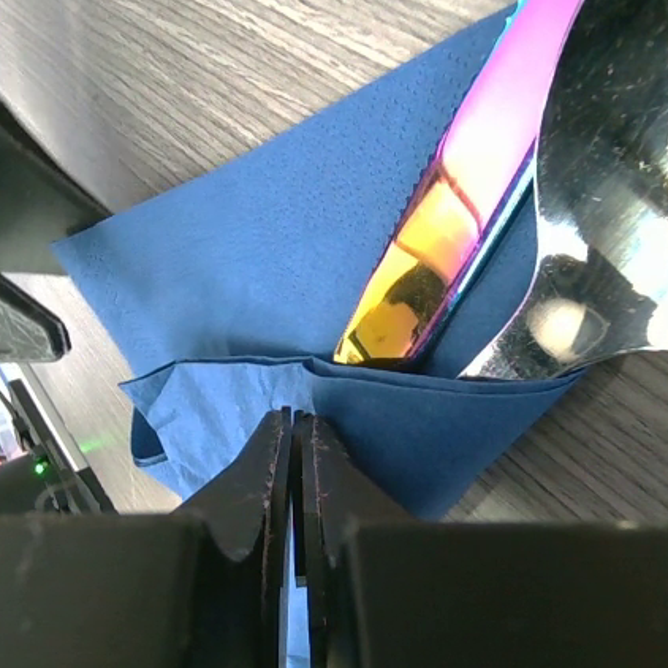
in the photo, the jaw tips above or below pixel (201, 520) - Above.
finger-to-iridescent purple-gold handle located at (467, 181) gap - 2.9 inches.
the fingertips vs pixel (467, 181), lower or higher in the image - Lower.
